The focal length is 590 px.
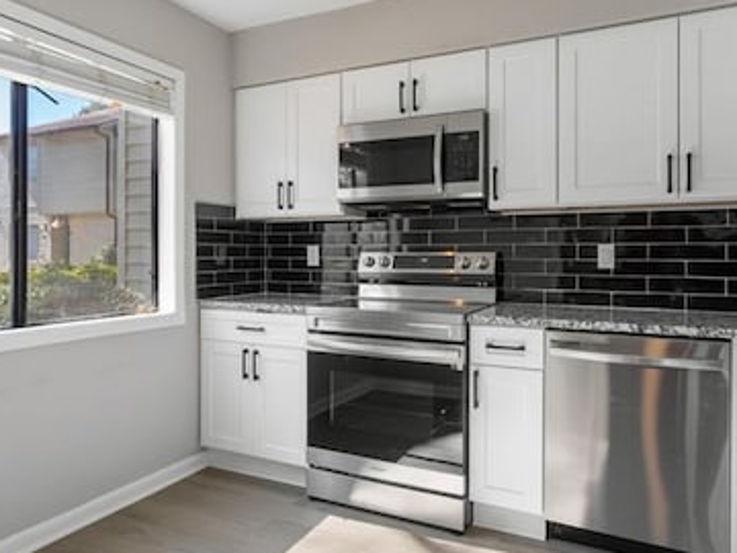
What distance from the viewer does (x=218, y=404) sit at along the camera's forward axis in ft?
10.5

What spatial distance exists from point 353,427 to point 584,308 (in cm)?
127

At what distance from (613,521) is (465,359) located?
32.8 inches

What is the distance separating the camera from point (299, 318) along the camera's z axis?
299 centimetres

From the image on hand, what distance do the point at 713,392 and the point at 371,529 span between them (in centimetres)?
148

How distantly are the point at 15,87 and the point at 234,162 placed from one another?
1.32 meters

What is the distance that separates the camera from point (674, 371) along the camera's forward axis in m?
2.28

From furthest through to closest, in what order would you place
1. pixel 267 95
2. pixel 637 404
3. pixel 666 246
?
pixel 267 95 > pixel 666 246 > pixel 637 404

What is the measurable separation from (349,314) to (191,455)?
126cm

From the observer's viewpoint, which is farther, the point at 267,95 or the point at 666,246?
the point at 267,95

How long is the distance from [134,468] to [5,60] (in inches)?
75.2

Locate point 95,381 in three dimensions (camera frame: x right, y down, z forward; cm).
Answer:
(-125, 48, 261)

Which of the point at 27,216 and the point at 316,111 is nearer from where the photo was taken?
the point at 27,216

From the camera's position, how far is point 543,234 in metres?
3.07

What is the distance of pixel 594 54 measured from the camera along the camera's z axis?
8.76 feet

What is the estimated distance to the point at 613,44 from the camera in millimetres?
2638

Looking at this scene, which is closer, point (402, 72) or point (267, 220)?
point (402, 72)

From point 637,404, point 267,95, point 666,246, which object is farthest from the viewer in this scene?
point 267,95

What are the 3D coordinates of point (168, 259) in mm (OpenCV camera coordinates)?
(-1071, -93, 3056)

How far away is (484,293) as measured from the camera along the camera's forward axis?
315cm

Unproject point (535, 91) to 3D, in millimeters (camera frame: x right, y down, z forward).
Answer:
(771, -868, 2784)

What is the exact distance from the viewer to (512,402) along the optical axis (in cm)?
255

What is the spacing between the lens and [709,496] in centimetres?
225
